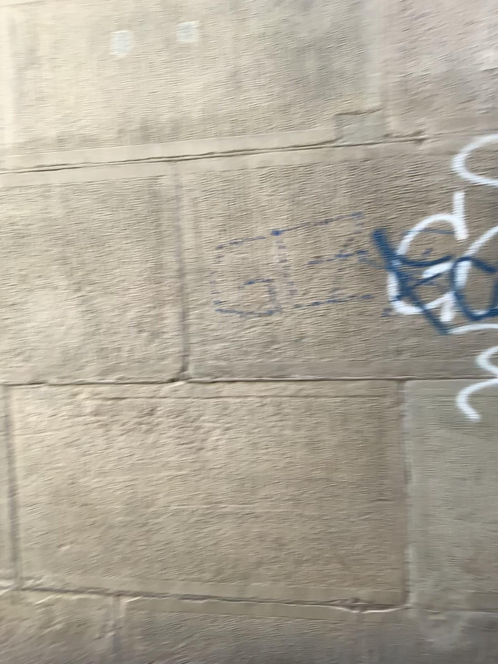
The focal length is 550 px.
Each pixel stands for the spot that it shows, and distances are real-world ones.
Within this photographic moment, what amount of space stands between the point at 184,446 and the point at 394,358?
3.01ft

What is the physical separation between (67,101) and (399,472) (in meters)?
2.00

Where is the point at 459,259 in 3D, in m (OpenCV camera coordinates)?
(0.78, -0.26, 2.06)

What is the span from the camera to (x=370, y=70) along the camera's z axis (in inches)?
81.7

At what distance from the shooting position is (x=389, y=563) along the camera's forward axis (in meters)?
2.17

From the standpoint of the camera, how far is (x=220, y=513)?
7.45 feet

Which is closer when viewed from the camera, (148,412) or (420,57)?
(420,57)

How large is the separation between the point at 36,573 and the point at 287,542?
3.71 ft

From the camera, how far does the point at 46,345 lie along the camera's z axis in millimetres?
2355

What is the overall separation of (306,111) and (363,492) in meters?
1.49

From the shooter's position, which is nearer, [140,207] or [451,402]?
[451,402]

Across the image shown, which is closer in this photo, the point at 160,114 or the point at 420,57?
the point at 420,57

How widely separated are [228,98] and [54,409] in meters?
1.47

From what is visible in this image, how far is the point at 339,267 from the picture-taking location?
2.14 metres

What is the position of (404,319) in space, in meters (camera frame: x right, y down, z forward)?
(0.59, -0.04, 2.11)

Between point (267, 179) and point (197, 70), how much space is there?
52 centimetres

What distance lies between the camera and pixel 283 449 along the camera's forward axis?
2213mm

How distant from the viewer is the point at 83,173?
229 cm

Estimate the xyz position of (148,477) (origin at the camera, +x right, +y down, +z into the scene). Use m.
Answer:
(-0.43, 0.62, 2.32)

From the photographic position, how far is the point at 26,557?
2436 millimetres

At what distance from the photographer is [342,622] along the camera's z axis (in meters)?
2.21
